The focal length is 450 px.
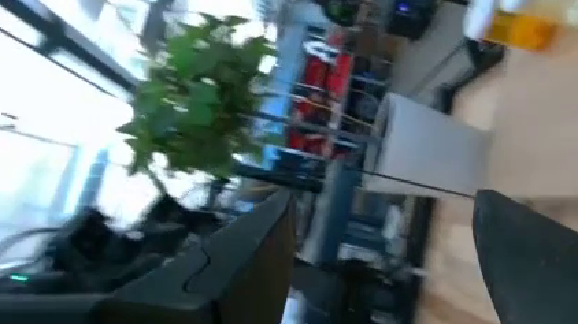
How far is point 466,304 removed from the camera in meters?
0.531

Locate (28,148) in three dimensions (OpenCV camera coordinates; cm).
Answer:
(-165.5, -9.6, 307.0)

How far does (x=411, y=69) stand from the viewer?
3.361 meters

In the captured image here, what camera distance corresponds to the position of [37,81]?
2.954 metres

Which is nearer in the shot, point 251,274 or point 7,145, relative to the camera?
point 251,274

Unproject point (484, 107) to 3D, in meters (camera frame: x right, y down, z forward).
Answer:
(0.282, -0.078, 0.608)

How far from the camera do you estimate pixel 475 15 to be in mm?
374

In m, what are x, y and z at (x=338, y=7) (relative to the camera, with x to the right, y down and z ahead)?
(0.449, -1.383, 3.868)

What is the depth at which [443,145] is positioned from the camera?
0.528 meters

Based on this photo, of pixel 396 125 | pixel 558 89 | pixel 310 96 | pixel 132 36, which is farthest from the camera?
pixel 310 96

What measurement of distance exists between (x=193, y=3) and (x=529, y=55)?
4.044 meters

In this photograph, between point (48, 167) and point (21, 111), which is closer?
point (21, 111)

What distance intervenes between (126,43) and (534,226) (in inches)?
153.44

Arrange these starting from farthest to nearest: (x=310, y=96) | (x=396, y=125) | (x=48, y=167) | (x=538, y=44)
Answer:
(x=310, y=96) > (x=48, y=167) > (x=396, y=125) > (x=538, y=44)

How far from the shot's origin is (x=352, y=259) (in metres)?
0.753

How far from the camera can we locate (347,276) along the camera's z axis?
72.1 cm

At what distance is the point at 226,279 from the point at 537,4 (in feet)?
1.124

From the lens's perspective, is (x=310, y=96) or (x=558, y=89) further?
(x=310, y=96)

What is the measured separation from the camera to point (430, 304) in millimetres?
666

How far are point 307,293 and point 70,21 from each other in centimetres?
300.9

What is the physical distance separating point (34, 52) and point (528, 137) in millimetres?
3084

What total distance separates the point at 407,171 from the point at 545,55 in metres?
0.211

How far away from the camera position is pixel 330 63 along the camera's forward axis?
13.744ft
